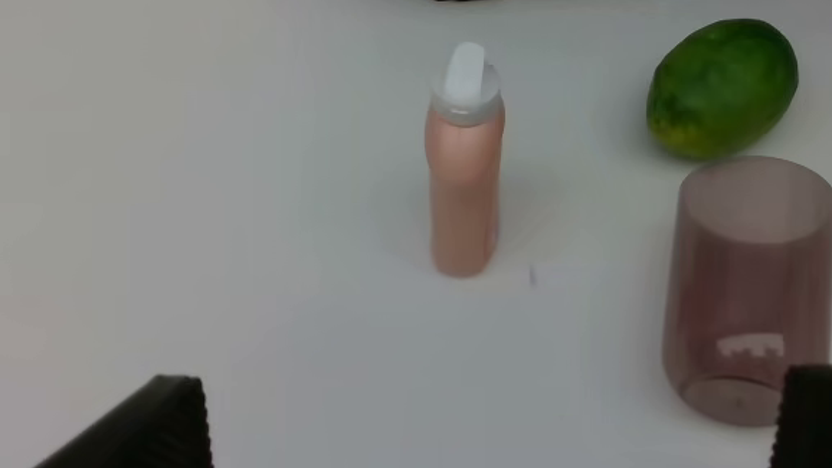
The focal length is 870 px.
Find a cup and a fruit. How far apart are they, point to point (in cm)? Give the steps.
Cup: pixel (753, 252), depth ≈ 34.2 cm
Fruit: pixel (724, 87), depth ≈ 41.3 cm
Gap in the image plane ≈ 7.2 cm
Depth gap = 41.3 - 34.2 = 7.1 cm
Straight-line distance = √(gap in the image plane² + depth gap²) = √(7.2² + 7.1²) = 10.1 cm
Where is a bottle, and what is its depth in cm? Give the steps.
Location: (465, 126)
Edge pixels: (428, 158), (500, 162)
Apparent size = √((500 - 428)² + (162 - 158)²) = 72 px
Physical size ≈ 2.9 cm
Distance = focal length · physical size / apparent size = 870 · 2.9 / 72 = 35.0 cm
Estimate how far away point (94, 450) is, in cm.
8.8
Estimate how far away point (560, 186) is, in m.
0.44
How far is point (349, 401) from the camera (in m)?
0.37
